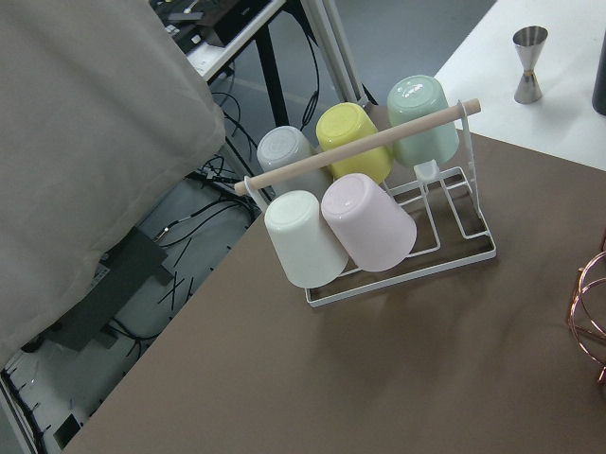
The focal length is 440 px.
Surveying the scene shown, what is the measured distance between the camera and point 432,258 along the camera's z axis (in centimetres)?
52.3

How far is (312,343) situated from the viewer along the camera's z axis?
0.517 metres

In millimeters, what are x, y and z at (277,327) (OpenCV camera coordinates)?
(-32, 122, 549)

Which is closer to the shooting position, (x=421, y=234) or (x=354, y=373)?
(x=354, y=373)

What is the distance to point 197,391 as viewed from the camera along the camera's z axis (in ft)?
1.766

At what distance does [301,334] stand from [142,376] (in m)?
0.228

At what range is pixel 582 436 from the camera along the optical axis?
0.369 metres

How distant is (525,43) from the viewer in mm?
717

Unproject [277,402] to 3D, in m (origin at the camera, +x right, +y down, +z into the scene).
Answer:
(-0.028, 0.193, 0.491)

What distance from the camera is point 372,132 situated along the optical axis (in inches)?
18.15

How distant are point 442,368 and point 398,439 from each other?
0.270 ft

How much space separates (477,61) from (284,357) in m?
0.697

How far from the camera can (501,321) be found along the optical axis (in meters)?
0.451

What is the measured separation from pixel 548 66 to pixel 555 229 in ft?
1.431

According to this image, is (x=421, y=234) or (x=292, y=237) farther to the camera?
(x=421, y=234)

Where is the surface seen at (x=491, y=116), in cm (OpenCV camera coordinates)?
(32.6, -19.6, 76.3)

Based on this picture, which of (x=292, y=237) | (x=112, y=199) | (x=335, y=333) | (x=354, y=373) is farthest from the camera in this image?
(x=112, y=199)

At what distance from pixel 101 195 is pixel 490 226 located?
2.156 feet

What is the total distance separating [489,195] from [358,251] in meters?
0.222

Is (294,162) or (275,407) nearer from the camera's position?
(294,162)

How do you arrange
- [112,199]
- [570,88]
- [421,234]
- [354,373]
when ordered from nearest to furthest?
1. [354,373]
2. [421,234]
3. [570,88]
4. [112,199]

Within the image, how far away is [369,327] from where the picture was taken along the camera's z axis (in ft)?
1.647

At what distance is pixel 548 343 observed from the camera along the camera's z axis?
1.385 ft
